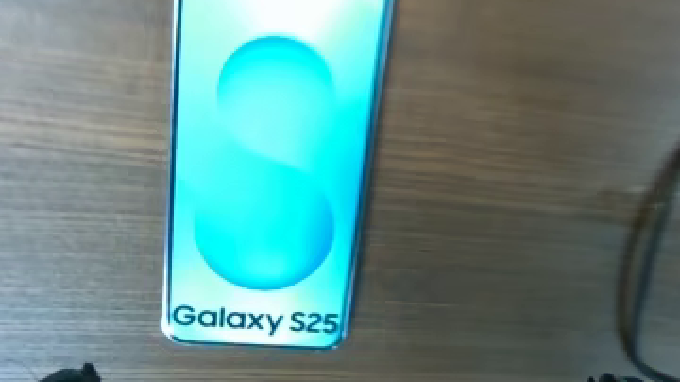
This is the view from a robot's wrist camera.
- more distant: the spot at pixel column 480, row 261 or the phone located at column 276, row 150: The spot at pixel column 480, row 261.
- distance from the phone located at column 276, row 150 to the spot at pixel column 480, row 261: 3.8 inches.
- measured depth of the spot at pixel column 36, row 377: 9.6 inches.
